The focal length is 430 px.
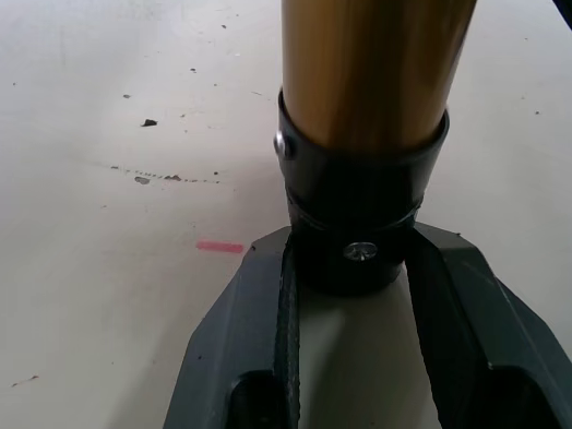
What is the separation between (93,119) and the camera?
0.448ft

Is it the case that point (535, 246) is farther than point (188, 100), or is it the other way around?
point (188, 100)

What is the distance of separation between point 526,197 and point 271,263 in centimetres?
8.4

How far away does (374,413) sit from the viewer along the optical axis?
85mm

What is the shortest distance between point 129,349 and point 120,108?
3.16 inches

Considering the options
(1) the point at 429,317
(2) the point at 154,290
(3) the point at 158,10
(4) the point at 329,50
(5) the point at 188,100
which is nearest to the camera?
(4) the point at 329,50

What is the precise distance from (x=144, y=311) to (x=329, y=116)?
2.44 inches

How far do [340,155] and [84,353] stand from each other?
67 millimetres

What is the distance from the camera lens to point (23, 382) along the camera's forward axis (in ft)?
0.291

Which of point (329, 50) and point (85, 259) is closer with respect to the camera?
point (329, 50)

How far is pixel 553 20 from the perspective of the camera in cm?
18.1

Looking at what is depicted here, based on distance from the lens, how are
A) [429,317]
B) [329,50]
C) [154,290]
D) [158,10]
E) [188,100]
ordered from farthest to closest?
[158,10] > [188,100] > [154,290] > [429,317] > [329,50]

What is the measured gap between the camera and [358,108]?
0.060 meters

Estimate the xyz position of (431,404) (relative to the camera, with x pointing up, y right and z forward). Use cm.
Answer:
(-3.8, 2.9, 8.6)

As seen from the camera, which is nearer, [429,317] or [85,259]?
[429,317]

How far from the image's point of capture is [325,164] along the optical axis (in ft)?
0.222

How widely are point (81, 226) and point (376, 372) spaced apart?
0.258ft

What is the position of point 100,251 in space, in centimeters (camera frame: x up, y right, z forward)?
(-0.9, -4.4, 10.7)

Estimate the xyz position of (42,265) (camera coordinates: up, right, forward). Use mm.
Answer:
(-12, -57, 104)

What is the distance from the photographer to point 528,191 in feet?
0.397

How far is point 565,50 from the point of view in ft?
0.558

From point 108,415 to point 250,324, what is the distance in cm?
4.1

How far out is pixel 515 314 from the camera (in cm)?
6.4
